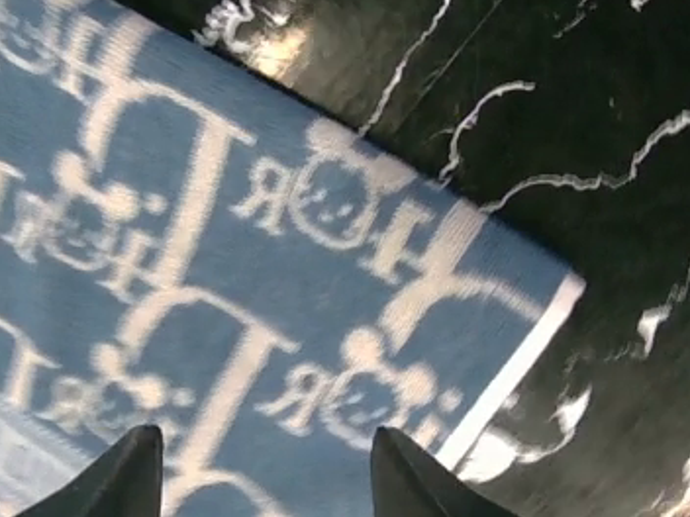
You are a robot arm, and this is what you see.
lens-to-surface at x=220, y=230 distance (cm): 24.2
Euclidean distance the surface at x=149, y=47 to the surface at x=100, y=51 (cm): 1.6
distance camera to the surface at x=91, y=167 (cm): 25.0
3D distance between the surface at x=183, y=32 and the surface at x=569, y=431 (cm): 17.1
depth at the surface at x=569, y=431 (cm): 23.4
